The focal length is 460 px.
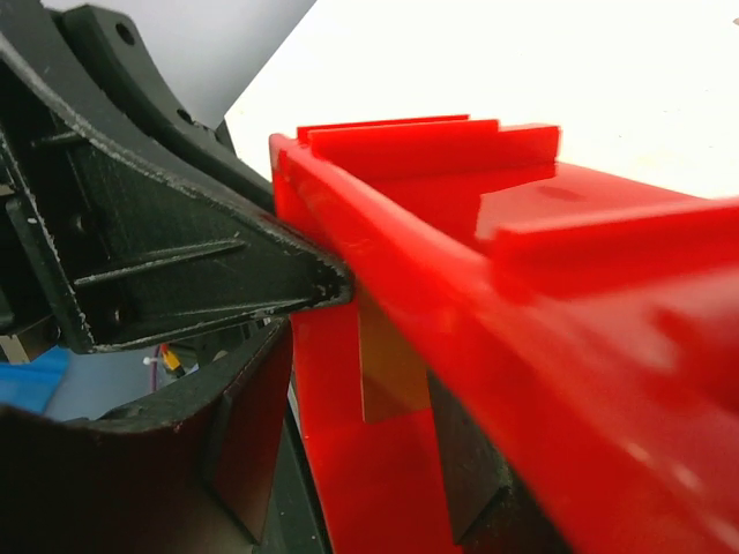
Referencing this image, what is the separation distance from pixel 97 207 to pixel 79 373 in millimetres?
611

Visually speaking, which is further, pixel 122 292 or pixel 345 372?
pixel 345 372

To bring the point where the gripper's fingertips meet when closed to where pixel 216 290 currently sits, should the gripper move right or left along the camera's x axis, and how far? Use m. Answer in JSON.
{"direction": "left", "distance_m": 0.044}

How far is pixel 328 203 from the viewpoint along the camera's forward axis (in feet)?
0.306

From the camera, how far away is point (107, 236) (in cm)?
13.7

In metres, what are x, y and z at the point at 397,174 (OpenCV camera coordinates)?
(0.009, -0.029, 0.133)

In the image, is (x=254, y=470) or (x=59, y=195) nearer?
(x=254, y=470)

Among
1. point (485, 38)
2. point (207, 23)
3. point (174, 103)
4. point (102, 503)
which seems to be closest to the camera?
point (102, 503)

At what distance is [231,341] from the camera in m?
0.431

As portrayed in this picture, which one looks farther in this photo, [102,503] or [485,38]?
[485,38]

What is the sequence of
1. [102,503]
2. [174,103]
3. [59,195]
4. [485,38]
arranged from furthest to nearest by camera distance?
[485,38] > [174,103] > [59,195] > [102,503]

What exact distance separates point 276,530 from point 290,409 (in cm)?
8.6

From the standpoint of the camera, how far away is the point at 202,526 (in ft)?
0.234

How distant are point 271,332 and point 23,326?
0.071 m

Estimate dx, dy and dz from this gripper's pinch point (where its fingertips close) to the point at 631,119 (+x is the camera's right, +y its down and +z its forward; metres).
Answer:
(0.154, -0.108, 0.109)

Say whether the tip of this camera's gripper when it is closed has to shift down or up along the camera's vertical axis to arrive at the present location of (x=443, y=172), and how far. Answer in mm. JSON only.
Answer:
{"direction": "up", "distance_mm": 50}

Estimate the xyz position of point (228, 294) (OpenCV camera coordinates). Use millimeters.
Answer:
(-43, 6, 141)

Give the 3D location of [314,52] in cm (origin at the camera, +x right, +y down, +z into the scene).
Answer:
(-5.7, -24.3, 49.2)

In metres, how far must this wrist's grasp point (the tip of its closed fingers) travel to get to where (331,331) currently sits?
0.012

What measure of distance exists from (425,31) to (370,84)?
0.065 m

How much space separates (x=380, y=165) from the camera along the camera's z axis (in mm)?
130

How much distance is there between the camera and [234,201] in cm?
13.2

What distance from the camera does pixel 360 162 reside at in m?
0.128

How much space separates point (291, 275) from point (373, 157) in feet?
0.137

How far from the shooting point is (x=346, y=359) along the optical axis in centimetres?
16.5

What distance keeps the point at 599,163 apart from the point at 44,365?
2.353ft

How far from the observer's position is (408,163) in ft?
0.435
